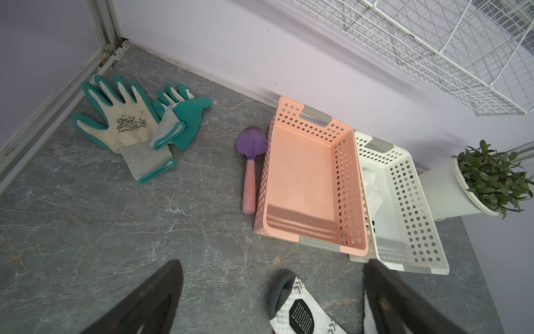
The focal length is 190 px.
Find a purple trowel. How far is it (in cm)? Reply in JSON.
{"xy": [251, 161], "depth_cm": 39.6}
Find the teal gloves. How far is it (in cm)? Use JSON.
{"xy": [126, 124], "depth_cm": 34.3}
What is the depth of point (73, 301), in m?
0.24
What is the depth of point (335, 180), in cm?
48.2
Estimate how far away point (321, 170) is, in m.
0.49
